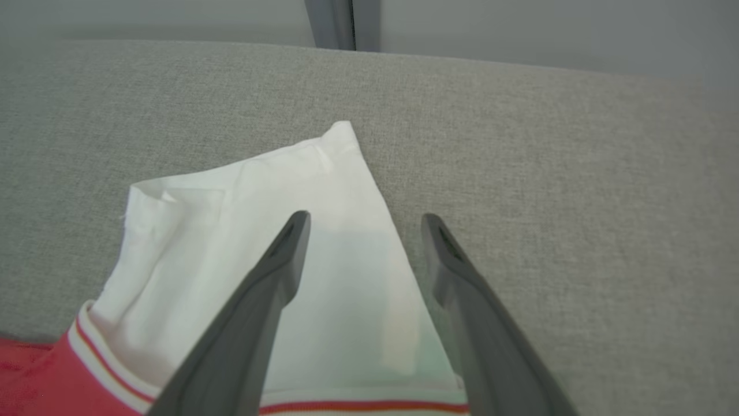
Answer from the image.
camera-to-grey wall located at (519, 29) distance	39.1 centimetres
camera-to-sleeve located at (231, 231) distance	12.8 centimetres
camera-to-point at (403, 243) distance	12.7 centimetres
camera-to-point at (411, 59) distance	17.5 centimetres
